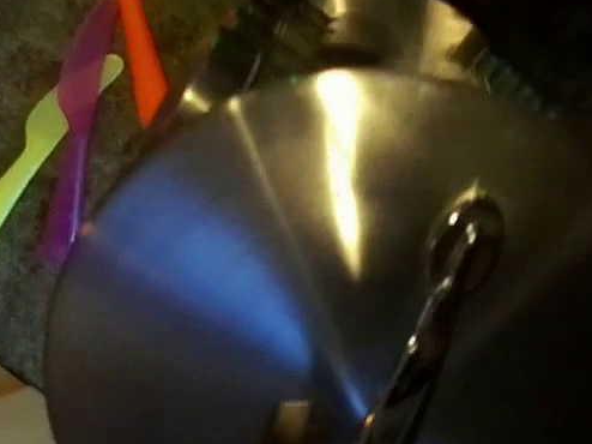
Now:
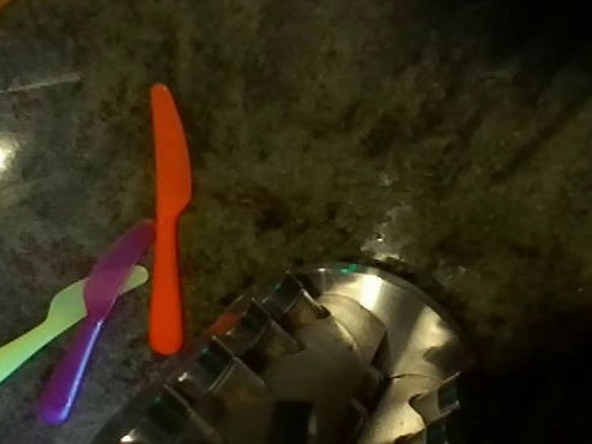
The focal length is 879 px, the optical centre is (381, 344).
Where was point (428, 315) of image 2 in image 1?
[437, 8]
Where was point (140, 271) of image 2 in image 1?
[114, 60]
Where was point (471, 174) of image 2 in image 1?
out of view
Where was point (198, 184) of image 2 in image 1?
out of view
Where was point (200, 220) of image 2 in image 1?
out of view
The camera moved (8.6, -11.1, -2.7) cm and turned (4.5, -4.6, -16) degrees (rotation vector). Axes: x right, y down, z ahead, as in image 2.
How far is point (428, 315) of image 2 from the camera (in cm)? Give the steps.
Match in image 1: (437, 8)
Lens distortion: small
Corrected for the turn = (437, 8) rotated by (-4.5, 4.6, 16) degrees = (585, 118)
Shift in y = 118 - 315 = -197 px
Pixels from centre = 118 - 344 = -226 px
Depth = (focal length × move down - pixels from centre × move ahead) / shift = (879 × (-11.1) - (-226) × (-2.7)) / (-197) = (-9756.9 - 610.2) / (-197) = -10367.1 / (-197) = 52.6 cm
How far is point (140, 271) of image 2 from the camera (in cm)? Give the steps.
Match in image 1: (114, 60)
Lens distortion: small
Corrected for the turn = (114, 60) rotated by (-4.5, 4.6, 16) degrees = (269, 88)
Shift in y = 88 - 271 = -183 px
Pixels from centre = 88 - 344 = -256 px
Depth = (focal length × move down - pixels from centre × move ahead) / shift = (879 × (-11.1) - (-256) × (-2.7)) / (-183) = (-9756.9 - 691.2) / (-183) = -10448.1 / (-183) = 57.1 cm
